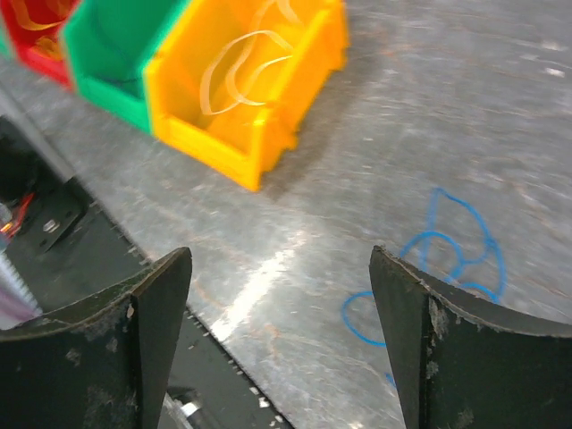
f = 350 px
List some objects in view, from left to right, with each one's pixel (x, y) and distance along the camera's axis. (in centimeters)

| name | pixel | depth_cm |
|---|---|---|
| red plastic bin | [33, 27] | 40.1 |
| yellow rubber band | [48, 47] | 40.6 |
| green plastic bin | [110, 44] | 36.4 |
| yellow plastic bin | [232, 83] | 34.8 |
| blue rubber band | [492, 246] | 26.1 |

